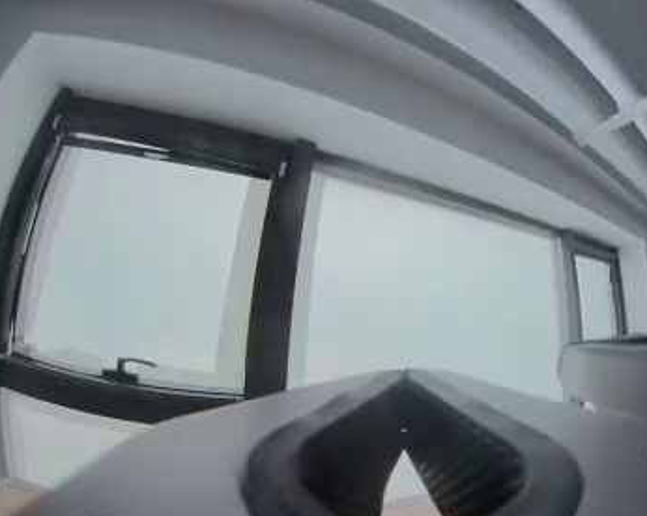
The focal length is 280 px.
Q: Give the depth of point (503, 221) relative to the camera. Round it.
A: 127 centimetres
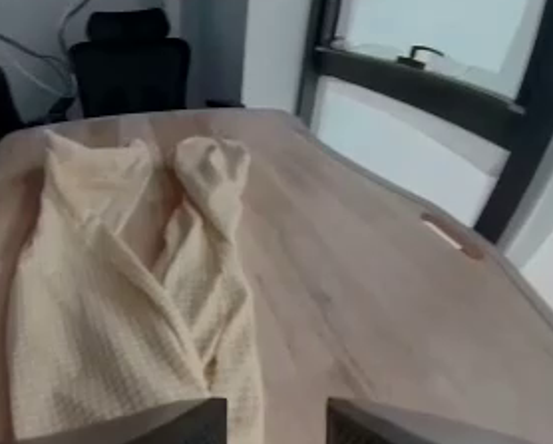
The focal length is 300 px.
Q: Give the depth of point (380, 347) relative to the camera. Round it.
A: 24 centimetres
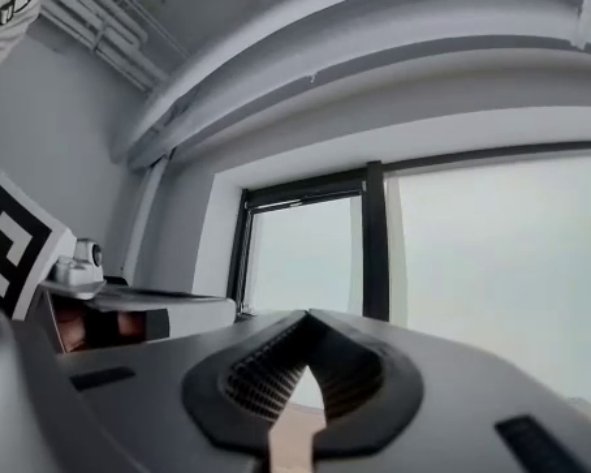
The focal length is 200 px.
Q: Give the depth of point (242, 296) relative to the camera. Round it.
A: 127 centimetres
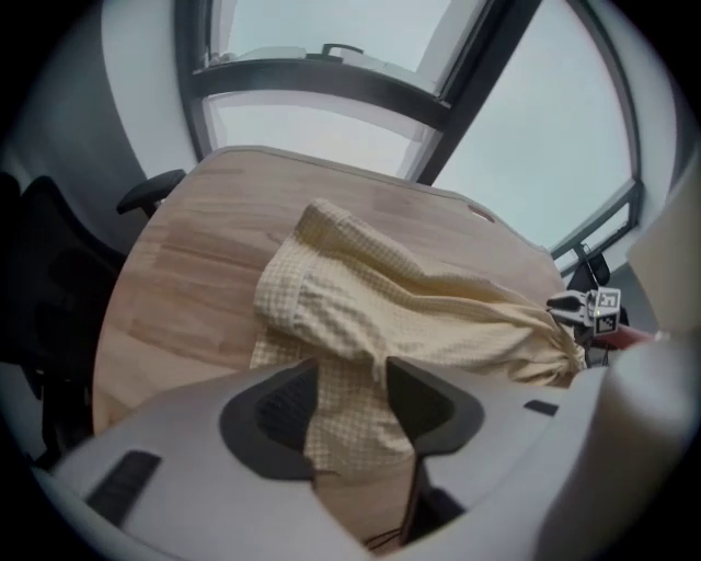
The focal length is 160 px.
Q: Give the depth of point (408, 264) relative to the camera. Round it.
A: 15 centimetres
